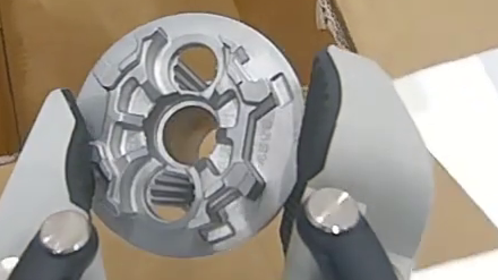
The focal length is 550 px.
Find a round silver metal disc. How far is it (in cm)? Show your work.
Location: (192, 104)
Edges: (176, 15), (214, 252)
Size in pixels = √((214 - 176)² + (252 - 15)²) = 240 px
Actual size ≈ 5.2 cm
Distance from the camera = focal length × actual size / size in pixels = 550 × 5.2 / 240 = 11.9 cm
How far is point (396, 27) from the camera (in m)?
0.334
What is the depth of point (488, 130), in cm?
49.0
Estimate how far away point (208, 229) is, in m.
0.117
